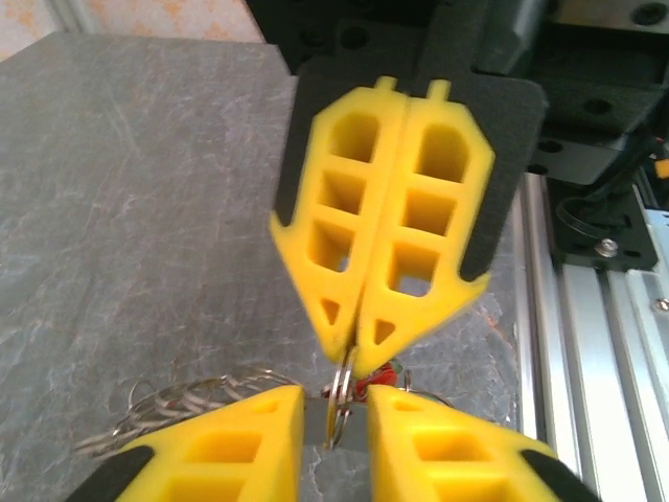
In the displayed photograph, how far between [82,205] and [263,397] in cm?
36.7

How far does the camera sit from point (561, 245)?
304 millimetres

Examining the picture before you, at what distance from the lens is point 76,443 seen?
0.768 ft

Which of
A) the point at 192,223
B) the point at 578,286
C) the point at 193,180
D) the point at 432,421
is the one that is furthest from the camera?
the point at 193,180

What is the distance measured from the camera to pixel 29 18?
65.4 centimetres

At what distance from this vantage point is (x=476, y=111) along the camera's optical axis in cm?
8.2

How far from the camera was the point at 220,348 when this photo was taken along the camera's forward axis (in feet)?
0.887

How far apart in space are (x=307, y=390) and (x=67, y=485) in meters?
0.138

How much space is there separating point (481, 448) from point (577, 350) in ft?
0.770

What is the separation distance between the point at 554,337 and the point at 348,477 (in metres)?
0.158

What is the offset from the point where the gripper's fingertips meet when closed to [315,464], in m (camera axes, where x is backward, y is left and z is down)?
(-0.128, 0.009, 0.080)

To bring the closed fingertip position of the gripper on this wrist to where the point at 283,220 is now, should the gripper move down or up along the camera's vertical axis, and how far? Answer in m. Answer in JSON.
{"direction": "up", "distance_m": 0.042}

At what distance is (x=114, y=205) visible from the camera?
37.1cm

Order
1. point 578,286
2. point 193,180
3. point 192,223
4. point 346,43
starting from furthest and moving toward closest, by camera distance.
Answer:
point 193,180 > point 192,223 > point 578,286 > point 346,43

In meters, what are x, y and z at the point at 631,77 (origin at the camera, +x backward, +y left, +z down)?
(-0.097, -0.072, -0.041)

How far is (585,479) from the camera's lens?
21.2 cm

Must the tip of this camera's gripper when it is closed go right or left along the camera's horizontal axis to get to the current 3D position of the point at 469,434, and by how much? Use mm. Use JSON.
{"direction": "right", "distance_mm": 23}

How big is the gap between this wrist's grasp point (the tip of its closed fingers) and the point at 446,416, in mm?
28

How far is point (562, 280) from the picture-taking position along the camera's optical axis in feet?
0.966

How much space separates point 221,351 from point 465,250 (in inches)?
8.66

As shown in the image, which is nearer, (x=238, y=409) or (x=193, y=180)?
(x=238, y=409)

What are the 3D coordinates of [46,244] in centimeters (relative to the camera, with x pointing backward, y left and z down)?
(-34.3, 23.8, -0.7)

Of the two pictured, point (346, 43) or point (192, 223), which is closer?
point (346, 43)

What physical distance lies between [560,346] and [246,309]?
0.210m

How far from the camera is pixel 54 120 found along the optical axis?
1.567ft

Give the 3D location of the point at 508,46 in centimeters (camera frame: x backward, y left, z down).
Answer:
(-8.0, -3.5, -4.0)

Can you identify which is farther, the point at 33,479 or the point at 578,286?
the point at 578,286
